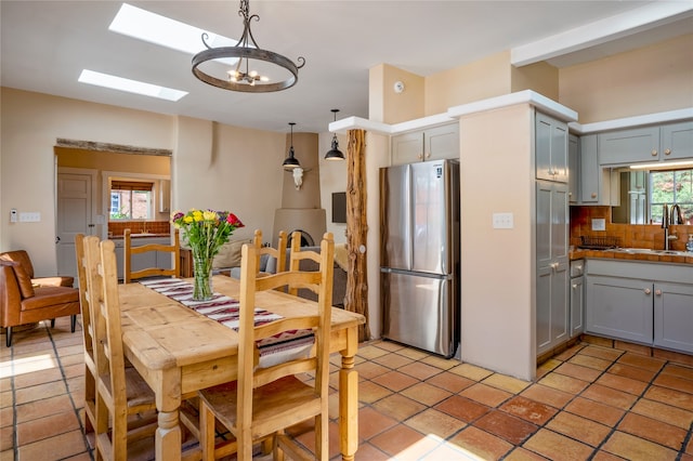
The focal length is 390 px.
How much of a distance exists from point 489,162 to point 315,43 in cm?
182

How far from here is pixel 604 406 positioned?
2.44 metres

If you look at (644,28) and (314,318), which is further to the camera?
(644,28)

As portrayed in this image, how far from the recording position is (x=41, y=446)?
2021mm

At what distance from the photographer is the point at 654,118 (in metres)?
3.30

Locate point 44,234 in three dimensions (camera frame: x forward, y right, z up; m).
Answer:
(4.86, -3.78, -0.05)

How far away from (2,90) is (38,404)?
4.02 meters

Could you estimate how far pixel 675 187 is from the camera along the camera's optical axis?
358cm

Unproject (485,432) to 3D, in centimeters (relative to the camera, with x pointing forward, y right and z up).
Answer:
(216, 78, -113)

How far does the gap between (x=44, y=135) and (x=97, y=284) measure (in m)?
4.34

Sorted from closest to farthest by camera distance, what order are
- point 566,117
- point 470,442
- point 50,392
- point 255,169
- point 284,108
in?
point 470,442, point 50,392, point 566,117, point 284,108, point 255,169

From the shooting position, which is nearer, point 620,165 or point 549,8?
point 549,8

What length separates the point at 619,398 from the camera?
2541 millimetres

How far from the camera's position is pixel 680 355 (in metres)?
3.15

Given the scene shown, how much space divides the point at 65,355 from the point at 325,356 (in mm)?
3021

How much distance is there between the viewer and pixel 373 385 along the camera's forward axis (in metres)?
2.77

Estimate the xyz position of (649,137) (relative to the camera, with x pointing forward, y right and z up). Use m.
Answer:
(3.41, 2.66, 0.81)

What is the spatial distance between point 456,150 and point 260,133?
434 cm

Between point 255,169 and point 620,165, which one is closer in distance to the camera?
point 620,165

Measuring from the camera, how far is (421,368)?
3.10 metres

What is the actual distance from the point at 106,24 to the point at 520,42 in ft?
11.2

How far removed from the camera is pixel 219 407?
152 centimetres

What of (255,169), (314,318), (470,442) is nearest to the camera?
(314,318)
